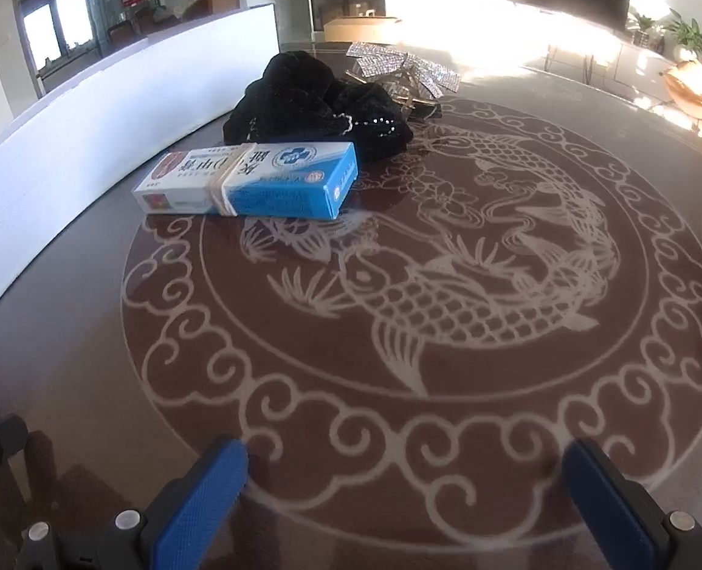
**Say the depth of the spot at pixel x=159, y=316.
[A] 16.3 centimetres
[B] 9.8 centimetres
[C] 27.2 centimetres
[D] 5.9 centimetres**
[A] 16.3 centimetres

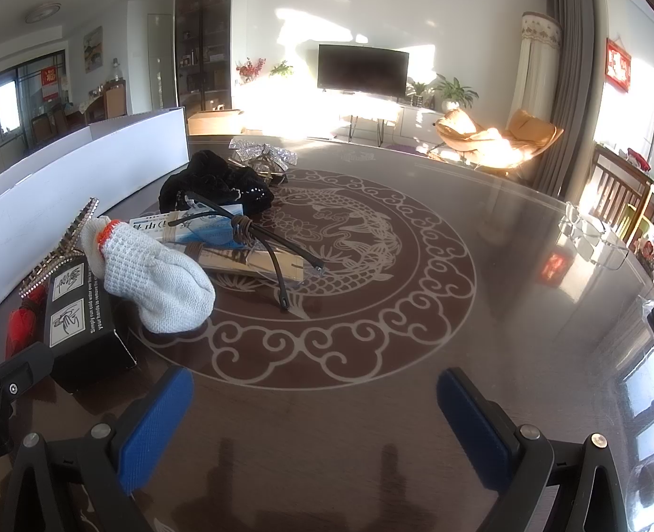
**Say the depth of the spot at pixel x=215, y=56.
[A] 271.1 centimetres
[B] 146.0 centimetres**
[A] 271.1 centimetres

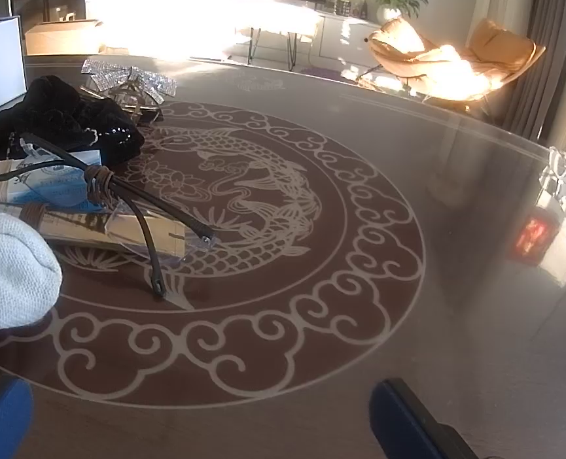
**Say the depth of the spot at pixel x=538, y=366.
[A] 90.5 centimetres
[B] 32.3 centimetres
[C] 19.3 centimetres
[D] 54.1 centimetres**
[C] 19.3 centimetres

